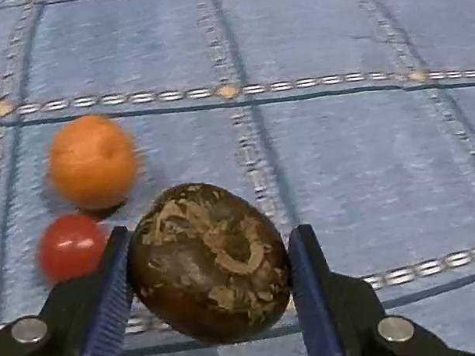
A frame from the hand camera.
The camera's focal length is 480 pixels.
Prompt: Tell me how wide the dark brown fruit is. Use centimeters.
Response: 4.2cm

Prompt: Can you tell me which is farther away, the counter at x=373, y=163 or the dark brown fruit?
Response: the counter

